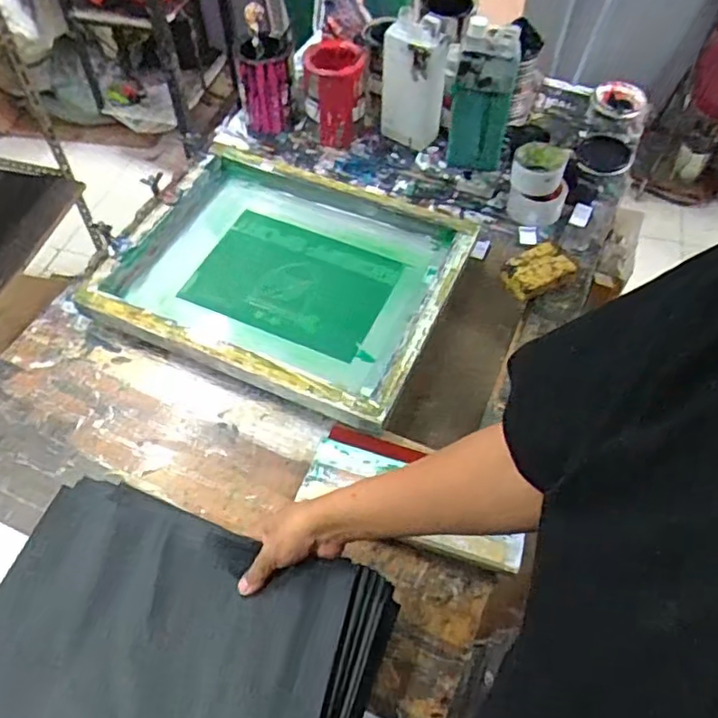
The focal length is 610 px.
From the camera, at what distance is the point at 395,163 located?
44.79 inches

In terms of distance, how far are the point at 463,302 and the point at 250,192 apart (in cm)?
41.3

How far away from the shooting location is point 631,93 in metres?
1.273

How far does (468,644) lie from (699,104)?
2202 mm

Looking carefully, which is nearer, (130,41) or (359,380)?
(359,380)

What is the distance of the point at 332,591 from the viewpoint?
0.647 metres

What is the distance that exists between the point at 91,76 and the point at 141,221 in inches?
60.81

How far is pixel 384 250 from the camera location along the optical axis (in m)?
1.035

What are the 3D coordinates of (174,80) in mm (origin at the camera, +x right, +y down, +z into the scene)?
(-687, -1033, 2249)

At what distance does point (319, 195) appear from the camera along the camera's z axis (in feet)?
3.485

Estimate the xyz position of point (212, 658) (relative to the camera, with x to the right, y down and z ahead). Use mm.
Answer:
(-151, 308, 623)

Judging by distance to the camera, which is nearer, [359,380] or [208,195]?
[359,380]

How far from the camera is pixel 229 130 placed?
3.928 ft

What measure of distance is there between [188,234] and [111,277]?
14.9 cm

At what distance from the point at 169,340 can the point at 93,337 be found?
13.4 cm

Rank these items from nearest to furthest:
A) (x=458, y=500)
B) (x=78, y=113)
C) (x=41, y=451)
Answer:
(x=458, y=500) → (x=41, y=451) → (x=78, y=113)

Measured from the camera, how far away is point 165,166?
2.520 metres

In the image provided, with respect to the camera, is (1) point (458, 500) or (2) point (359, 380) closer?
(1) point (458, 500)

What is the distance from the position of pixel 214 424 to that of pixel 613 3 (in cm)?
235.9

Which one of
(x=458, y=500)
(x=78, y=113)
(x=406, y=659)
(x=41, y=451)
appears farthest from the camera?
(x=78, y=113)

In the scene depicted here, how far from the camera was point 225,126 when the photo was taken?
1.199 metres

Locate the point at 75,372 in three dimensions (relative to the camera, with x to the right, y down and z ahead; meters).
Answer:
(-0.411, 0.019, 0.878)

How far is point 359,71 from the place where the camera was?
109.6 centimetres
